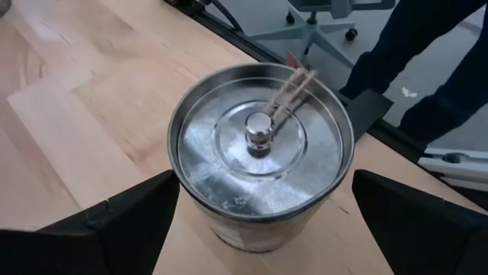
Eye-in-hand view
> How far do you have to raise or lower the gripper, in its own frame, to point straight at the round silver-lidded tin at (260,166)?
About 1.0cm up.
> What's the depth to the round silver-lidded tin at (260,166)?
Around 10.1cm.
